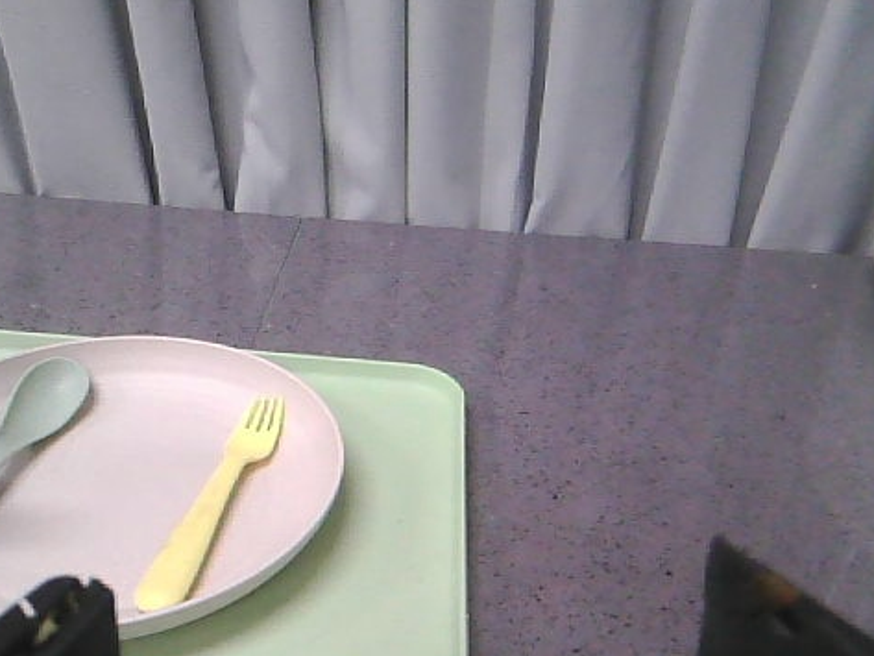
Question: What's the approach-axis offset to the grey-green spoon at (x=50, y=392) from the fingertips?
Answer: 37.9 cm

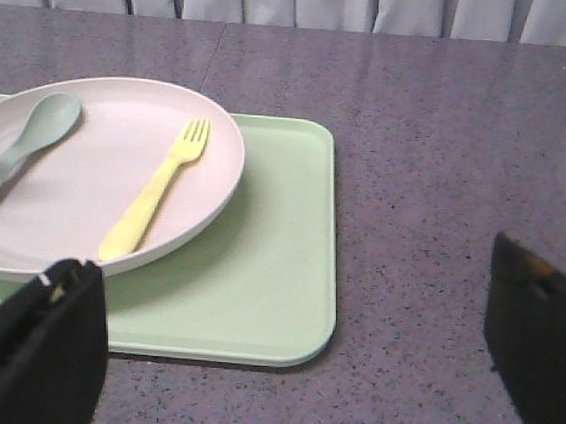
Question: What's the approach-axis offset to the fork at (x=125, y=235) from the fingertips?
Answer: 27.3 cm

